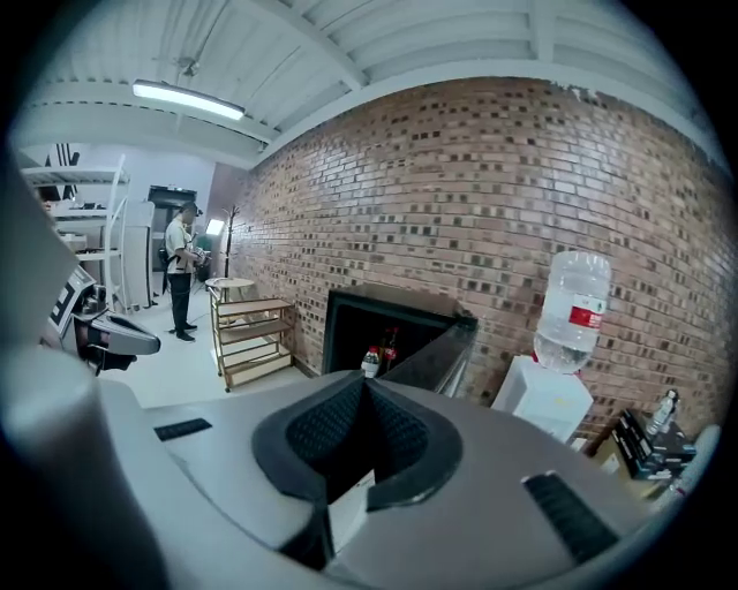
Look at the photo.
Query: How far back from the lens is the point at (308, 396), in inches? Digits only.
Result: 2.9
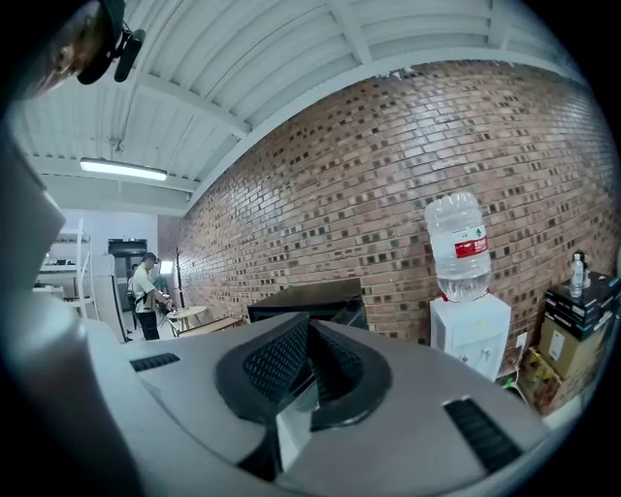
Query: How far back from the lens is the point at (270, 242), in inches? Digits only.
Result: 48.3
